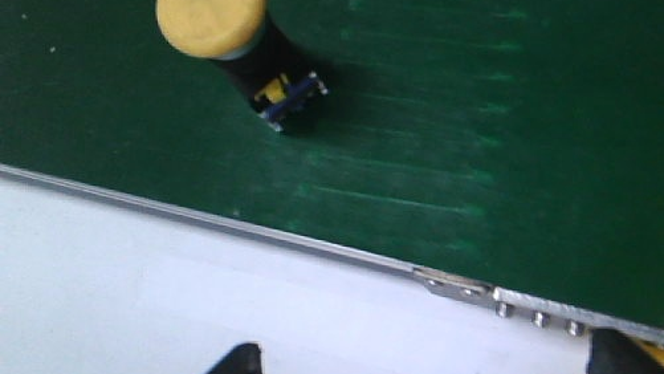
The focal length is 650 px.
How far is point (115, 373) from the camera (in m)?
0.35
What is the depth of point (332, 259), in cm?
34.7
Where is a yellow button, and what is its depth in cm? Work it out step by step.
Pixel: (210, 1)
Endpoints: (157, 5), (265, 5)
Size in the image = 265 - 157 = 108 px
True size ≈ 3.6 cm
Depth = focal length × true size / size in the image = 650 × 3.6 / 108 = 21.7 cm
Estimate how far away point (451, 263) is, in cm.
26.5
